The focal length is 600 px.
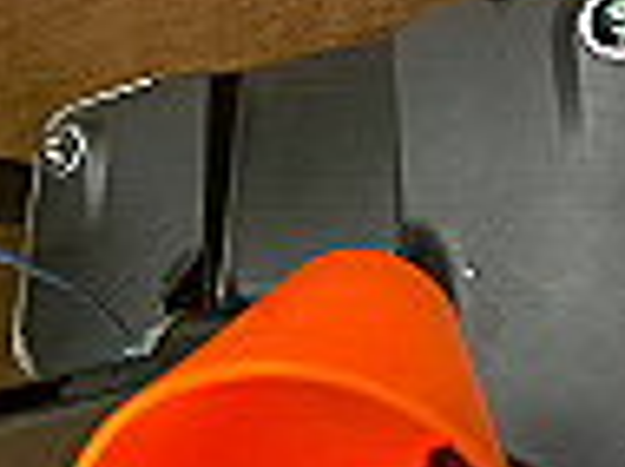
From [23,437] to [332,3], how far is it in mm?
641

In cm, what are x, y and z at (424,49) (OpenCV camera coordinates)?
(9.1, -15.1, 47.3)

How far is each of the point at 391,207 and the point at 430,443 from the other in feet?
1.150

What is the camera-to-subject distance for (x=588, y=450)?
36.2 centimetres

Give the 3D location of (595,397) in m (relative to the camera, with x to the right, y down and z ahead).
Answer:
(0.181, 0.106, 0.366)

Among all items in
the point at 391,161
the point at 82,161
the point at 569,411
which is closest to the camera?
the point at 569,411

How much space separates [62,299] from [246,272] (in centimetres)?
20.2

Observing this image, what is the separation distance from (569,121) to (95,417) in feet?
1.138

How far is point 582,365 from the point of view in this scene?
37.4 cm

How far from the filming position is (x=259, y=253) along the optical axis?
1.842 feet

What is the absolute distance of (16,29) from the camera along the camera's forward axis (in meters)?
1.035

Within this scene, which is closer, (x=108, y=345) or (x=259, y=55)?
(x=108, y=345)

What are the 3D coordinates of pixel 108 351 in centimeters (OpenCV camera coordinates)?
(-18.8, 11.1, 58.6)

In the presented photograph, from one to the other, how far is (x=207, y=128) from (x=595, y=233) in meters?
0.366

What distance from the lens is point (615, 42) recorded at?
0.390 meters

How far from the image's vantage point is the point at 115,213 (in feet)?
2.025

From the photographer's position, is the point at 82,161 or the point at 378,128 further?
the point at 82,161

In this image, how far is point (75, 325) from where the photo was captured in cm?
61.5

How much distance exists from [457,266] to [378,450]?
0.278 meters

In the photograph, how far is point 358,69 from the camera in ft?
1.823

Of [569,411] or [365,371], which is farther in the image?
[569,411]

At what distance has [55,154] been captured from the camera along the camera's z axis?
0.652m

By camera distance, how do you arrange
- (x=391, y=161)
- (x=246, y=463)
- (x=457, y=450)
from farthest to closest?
(x=391, y=161), (x=246, y=463), (x=457, y=450)
